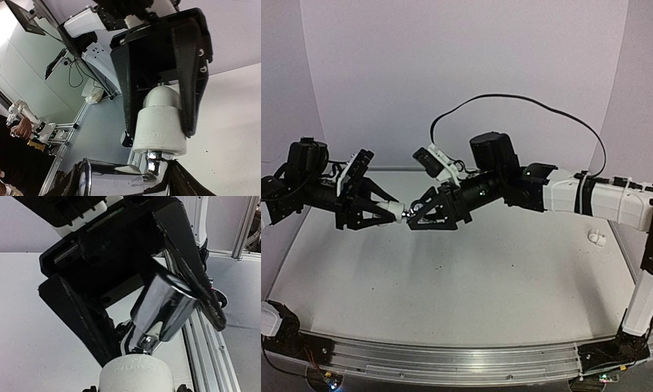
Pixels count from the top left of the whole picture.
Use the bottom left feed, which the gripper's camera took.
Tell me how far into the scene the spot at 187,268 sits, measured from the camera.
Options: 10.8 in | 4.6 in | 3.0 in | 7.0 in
4.6 in
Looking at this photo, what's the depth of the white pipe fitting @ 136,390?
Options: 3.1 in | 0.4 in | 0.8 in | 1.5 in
3.1 in
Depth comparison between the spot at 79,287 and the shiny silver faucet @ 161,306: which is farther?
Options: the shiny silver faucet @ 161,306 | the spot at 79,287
the spot at 79,287
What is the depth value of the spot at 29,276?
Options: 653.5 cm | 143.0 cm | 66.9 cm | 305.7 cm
66.9 cm
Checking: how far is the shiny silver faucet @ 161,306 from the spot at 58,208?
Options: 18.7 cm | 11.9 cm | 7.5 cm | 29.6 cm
7.5 cm
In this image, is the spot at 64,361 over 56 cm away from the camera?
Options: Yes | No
No
